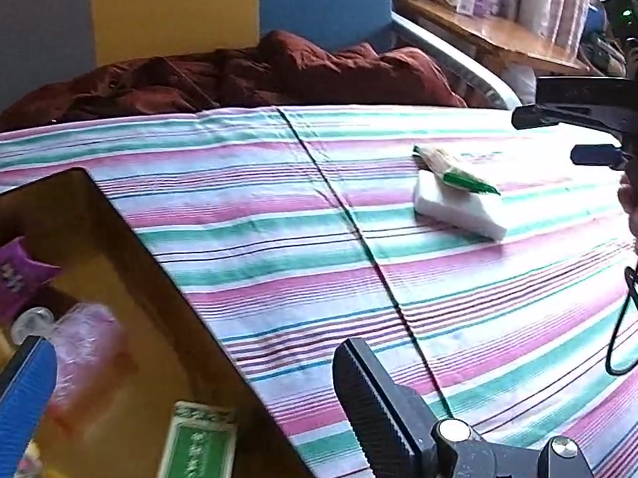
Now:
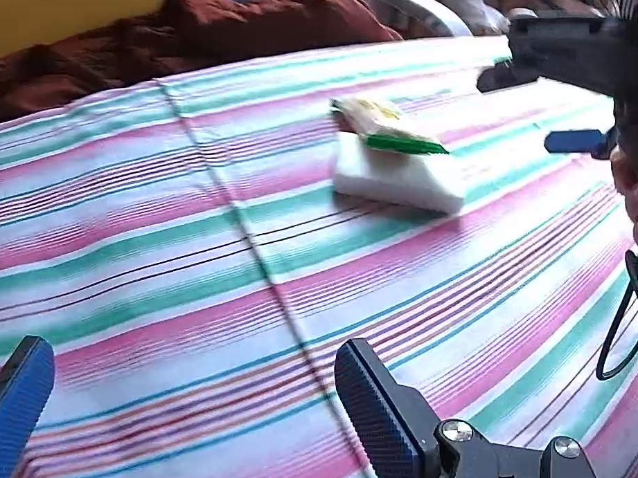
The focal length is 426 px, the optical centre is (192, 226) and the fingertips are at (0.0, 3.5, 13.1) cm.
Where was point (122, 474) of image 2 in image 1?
[267, 380]
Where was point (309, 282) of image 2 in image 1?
[401, 266]
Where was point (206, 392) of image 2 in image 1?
[331, 326]
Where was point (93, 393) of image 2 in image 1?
[245, 320]
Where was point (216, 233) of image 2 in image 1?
[334, 225]
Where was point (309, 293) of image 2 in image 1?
[401, 274]
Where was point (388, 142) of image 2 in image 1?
[458, 180]
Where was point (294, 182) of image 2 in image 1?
[387, 200]
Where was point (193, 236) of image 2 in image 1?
[318, 224]
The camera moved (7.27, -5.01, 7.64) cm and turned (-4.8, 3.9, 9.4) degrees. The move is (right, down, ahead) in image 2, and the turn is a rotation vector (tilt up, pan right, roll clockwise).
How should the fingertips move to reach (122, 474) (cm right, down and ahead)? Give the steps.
Same point in image 1: (267, 380)
Lens distortion: too large to triangulate
Depth by eye ~ 16.6 cm
Right of the camera ~ -3.2 cm
Down from the camera ~ 11.2 cm
Offset = (right, down, depth) - fingertips = (-3.2, 11.2, 16.6) - (0.0, 3.5, 13.1) = (-3.2, 7.7, 3.5) cm
Between the fingers? no
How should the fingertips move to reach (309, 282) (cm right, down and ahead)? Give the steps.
Same point in image 1: (401, 266)
Lens distortion: large, but it has little effect on this depth
Corrected for the turn = (401, 266) rotated by (4.8, -3.9, -9.4) degrees = (367, 198)
Shift in y = 198 - 282 = -84 px
Pixels from centre = 198 - 226 = -28 px
Depth = (focal length * move down - pixels from centre * move ahead) / shift = (426 * (-5.01) - (-28) * 7.64) / (-84) = (-2134.26 - (-213.92)) / (-84) = -1920.34 / (-84) = 22.9 cm
Right of the camera ~ 6.5 cm
Down from the camera ~ 3.1 cm
Offset = (right, down, depth) - fingertips = (6.5, 3.1, 22.9) - (0.0, 3.5, 13.1) = (6.5, -0.4, 9.8) cm
Between the fingers? no
